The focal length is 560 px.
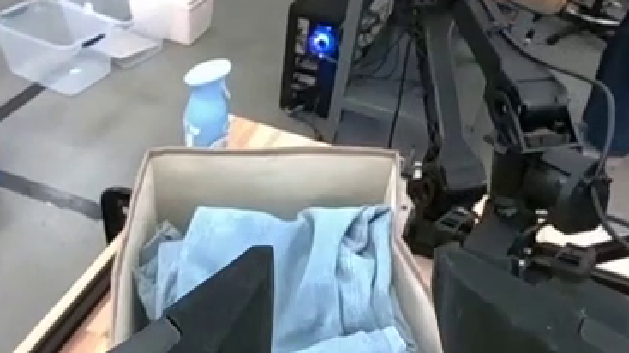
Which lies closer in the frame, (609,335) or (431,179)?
(609,335)

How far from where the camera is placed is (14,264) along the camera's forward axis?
1818 millimetres

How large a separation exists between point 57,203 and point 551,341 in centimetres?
223.3

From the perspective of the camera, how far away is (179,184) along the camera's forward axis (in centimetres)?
62.6

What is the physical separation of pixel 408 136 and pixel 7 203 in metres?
1.68

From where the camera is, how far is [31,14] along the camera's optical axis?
2725mm

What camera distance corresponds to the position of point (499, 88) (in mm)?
620

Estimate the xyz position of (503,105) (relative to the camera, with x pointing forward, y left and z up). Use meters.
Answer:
(0.627, -0.211, 0.080)

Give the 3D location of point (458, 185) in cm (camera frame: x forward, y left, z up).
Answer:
(74.0, -19.0, -1.3)

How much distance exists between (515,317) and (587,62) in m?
3.97

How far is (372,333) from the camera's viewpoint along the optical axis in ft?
1.54

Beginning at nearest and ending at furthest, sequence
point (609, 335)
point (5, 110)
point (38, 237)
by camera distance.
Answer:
point (609, 335) < point (38, 237) < point (5, 110)

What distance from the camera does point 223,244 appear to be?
0.53m

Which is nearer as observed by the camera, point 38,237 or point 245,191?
point 245,191

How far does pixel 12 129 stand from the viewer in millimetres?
2394

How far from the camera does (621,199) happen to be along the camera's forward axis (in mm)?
2513

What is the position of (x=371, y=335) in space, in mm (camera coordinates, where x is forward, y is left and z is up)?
(466, -47, -133)

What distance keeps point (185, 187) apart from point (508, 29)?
0.42 m

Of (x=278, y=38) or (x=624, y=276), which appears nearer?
(x=624, y=276)

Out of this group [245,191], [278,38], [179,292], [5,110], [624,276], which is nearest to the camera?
[179,292]

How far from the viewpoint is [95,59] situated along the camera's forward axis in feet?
8.90

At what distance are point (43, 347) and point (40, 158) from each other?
72.24 inches
